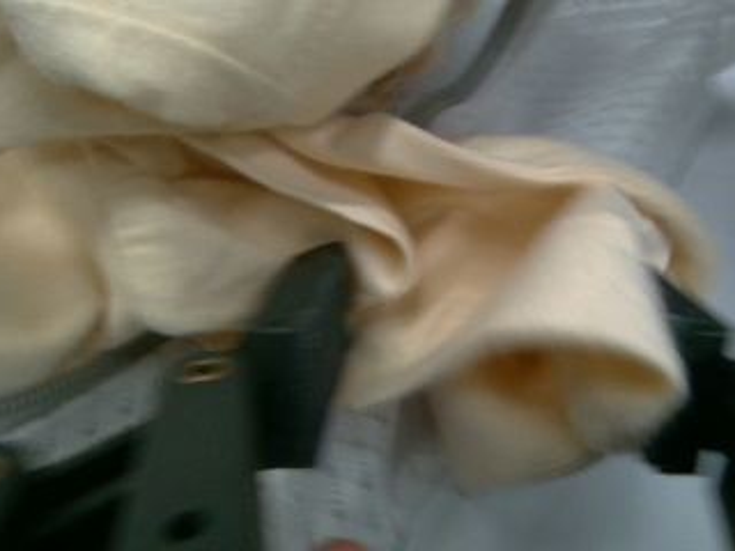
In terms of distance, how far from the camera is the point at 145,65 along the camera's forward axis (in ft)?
0.256

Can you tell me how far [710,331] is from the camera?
69mm

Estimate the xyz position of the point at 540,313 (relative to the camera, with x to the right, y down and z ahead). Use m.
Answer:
(0.027, 0.006, 0.074)

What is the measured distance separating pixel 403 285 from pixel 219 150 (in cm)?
4.2

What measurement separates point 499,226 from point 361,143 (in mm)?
31

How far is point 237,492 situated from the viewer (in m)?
0.054

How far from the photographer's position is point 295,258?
0.097 metres

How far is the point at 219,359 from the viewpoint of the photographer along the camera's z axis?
7.4cm

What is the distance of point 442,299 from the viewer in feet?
0.310

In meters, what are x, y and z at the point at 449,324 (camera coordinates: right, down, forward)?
(0.015, 0.009, 0.092)

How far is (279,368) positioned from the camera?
76 millimetres

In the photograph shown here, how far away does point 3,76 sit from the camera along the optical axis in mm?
87

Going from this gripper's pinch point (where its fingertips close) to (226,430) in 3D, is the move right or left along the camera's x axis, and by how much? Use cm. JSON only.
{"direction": "left", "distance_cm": 3.7}

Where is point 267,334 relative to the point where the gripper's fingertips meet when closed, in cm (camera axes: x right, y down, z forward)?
(-3.5, 0.7, -3.5)

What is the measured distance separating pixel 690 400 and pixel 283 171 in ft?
0.257

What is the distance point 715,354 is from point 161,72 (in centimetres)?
9.4

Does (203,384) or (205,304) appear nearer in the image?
(203,384)

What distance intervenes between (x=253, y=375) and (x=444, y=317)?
0.037 metres

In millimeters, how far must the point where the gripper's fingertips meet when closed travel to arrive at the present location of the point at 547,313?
37

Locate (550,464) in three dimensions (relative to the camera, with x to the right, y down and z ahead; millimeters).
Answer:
(31, 32, 82)

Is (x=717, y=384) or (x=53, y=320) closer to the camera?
(x=717, y=384)

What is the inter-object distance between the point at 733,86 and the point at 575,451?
0.532 feet

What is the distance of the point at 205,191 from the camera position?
0.100 m

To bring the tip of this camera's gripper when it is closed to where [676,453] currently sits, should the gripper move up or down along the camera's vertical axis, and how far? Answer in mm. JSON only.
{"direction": "down", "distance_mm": 26}

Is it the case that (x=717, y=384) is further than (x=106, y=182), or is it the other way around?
(x=106, y=182)
